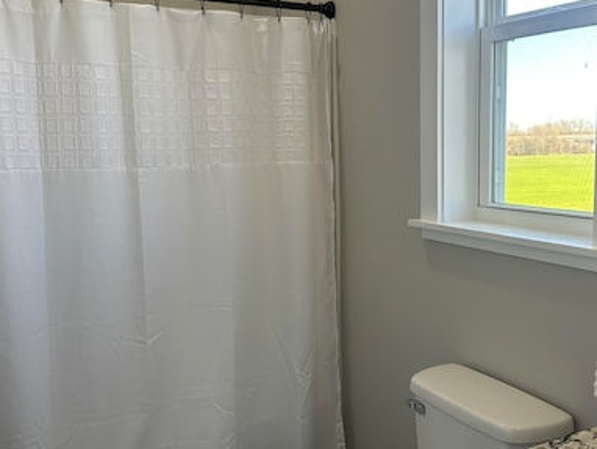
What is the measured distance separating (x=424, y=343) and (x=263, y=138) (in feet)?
2.76

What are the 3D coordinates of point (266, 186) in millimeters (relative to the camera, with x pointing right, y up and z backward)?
(-102, 123, -2317)

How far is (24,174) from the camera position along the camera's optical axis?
2.02 m

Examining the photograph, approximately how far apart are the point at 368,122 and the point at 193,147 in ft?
1.83

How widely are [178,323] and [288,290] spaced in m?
0.38

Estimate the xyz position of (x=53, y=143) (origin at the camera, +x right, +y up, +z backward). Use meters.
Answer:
(-0.69, 0.23, -2.05)

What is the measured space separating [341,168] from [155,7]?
30.8 inches

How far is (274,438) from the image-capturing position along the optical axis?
7.91 feet

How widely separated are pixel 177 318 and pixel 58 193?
20.4 inches

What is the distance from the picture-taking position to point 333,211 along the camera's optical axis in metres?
2.42

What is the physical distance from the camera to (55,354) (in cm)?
213

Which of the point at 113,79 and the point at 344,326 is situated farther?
the point at 344,326

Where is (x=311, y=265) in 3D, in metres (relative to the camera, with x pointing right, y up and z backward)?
(0.05, -0.14, -2.39)

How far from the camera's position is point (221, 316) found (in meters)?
2.29

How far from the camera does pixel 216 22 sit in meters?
2.20

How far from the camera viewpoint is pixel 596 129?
1461 millimetres

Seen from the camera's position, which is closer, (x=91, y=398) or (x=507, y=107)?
(x=507, y=107)

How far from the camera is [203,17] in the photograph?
218cm

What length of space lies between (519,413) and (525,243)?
0.39 m

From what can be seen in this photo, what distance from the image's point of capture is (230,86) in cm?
225

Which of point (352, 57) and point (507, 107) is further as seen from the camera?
point (352, 57)
